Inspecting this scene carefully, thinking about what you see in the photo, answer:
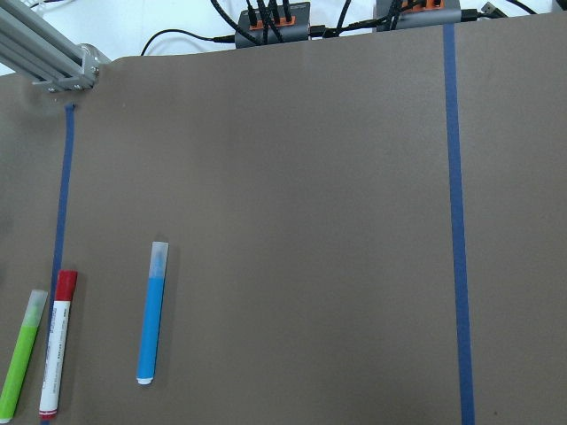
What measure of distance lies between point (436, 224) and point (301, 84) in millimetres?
188

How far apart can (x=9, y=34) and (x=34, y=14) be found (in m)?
0.029

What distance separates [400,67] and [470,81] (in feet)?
0.214

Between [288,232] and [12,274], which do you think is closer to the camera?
[288,232]

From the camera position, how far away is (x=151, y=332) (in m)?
0.387

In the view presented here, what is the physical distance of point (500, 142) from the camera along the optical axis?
36.0 centimetres

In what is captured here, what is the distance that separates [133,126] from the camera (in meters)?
0.442

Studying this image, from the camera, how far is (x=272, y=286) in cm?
38.1

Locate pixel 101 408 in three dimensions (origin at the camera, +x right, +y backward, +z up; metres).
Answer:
(-0.177, -0.395, -0.192)

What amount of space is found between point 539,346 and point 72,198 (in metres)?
0.466

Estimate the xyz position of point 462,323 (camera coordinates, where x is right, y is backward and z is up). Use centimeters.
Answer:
(15.0, -34.1, -9.4)

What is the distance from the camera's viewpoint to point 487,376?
0.331 m

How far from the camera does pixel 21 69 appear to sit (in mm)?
419

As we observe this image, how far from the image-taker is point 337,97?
399 millimetres

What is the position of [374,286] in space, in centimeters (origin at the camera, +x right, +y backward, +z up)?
(8.0, -36.1, -6.7)

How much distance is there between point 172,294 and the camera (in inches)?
15.75

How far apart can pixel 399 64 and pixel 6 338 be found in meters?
0.491

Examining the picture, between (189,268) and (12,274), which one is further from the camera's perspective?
(12,274)

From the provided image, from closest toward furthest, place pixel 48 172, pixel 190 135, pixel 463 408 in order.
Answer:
pixel 463 408, pixel 190 135, pixel 48 172

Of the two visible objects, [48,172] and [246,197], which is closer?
[246,197]

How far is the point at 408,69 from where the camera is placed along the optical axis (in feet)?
1.275

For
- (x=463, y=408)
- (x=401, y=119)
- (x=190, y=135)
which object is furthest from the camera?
(x=190, y=135)

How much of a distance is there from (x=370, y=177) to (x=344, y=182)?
0.081ft
